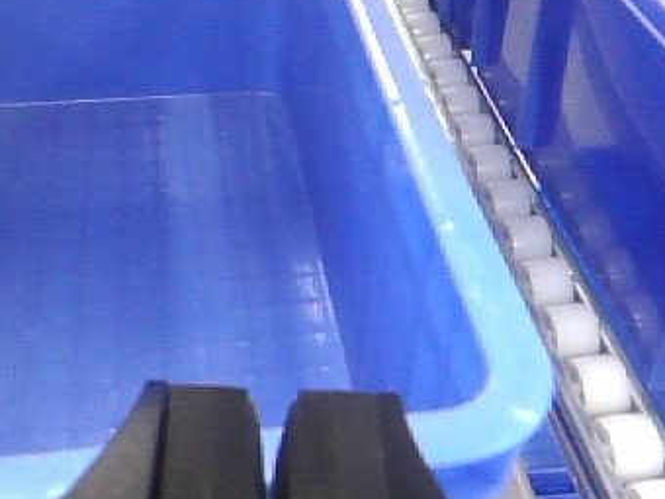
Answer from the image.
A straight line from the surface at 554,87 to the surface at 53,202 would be 10.7 in long.
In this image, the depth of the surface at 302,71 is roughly 20.2 in.
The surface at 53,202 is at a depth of 20.3 in.
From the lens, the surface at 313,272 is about 19.0 in away.
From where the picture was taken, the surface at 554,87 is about 20.1 in away.
